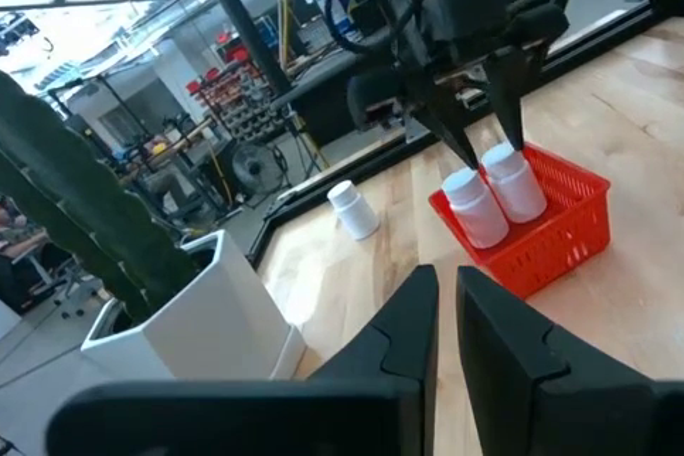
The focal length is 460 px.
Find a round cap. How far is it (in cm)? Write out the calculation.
Position in the image: (465, 187)
Edge pixels: (446, 196), (479, 176)
Span in pixels = sqrt((479 - 446)**2 + (196 - 176)**2) = 39 px
Physical span ~ 3.3 cm
Distance from the camera = focal length * physical span / span in pixels = 460 * 3.3 / 39 = 38.9 cm
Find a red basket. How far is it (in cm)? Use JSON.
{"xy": [550, 244], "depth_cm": 34.4}
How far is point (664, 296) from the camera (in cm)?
30.5
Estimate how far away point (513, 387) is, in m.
0.065
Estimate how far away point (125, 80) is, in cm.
375.9
